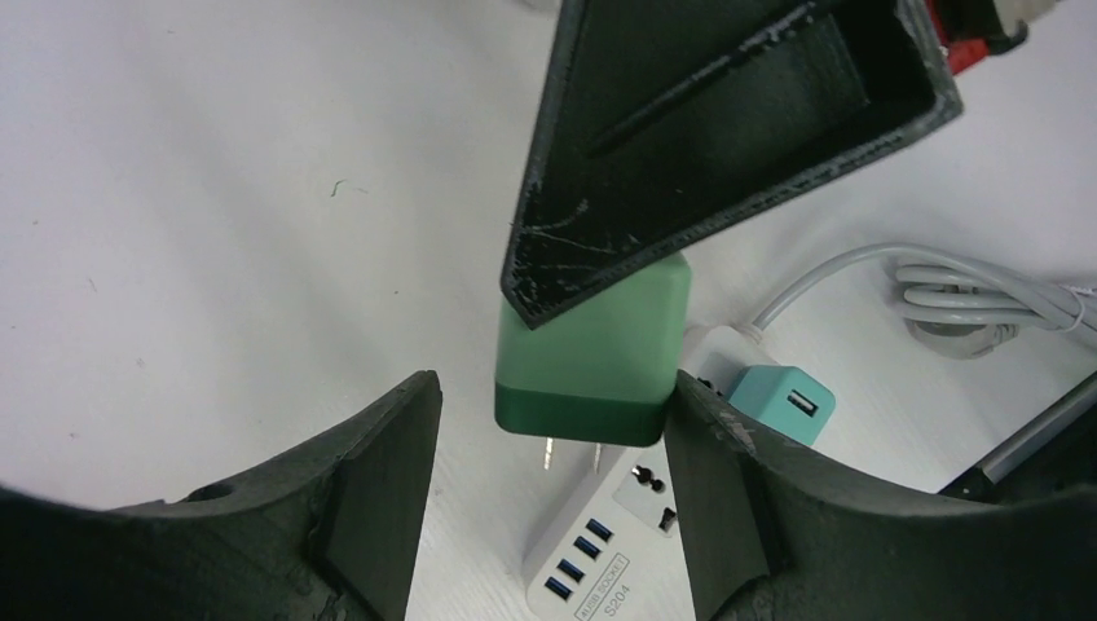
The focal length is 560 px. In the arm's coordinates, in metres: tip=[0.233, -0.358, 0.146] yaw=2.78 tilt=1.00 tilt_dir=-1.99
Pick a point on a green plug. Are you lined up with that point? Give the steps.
Green plug: pixel (587, 368)
Spot straight below the gripper: (549, 382)
Offset right in the picture ~ 0.007 m
Offset up in the picture ~ 0.002 m
Picture right, in the arm's axes = (cos(yaw), sin(yaw)) = (cos(2.78), sin(2.78)) = (-0.935, 0.354)
Picture up, in the arm's axes = (-sin(yaw), cos(yaw)) = (-0.354, -0.935)
Move = offset right * picture right + offset up * picture up = 0.007 * (-0.935, 0.354) + 0.002 * (-0.354, -0.935) = (-0.007, 0.001) m
New position = tip + move = (0.233, -0.358) + (-0.007, 0.001) = (0.226, -0.357) m
Distance to move = sqrt((-0.007)**2 + 0.001**2) = 0.007 m
Lined up (within 0.02 m)? 0.007 < 0.02, so yes
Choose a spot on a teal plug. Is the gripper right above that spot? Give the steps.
Teal plug: pixel (779, 395)
Spot straight below the gripper: (549, 382)
Offset right in the picture ~ 0.092 m
Offset up in the picture ~ -0.007 m
Picture right, in the arm's axes = (cos(yaw), sin(yaw)) = (cos(2.78), sin(2.78)) = (-0.935, 0.354)
Picture up, in the arm's axes = (-sin(yaw), cos(yaw)) = (-0.354, -0.935)
Move = offset right * picture right + offset up * picture up = 0.092 * (-0.935, 0.354) + (-0.007) * (-0.354, -0.935) = (-0.084, 0.039) m
New position = tip + move = (0.233, -0.358) + (-0.084, 0.039) = (0.149, -0.319) m
Distance to move = sqrt((-0.084)**2 + 0.039**2) = 0.093 m
Lined up (within 0.02 m)? 0.093 >= 0.02, so no
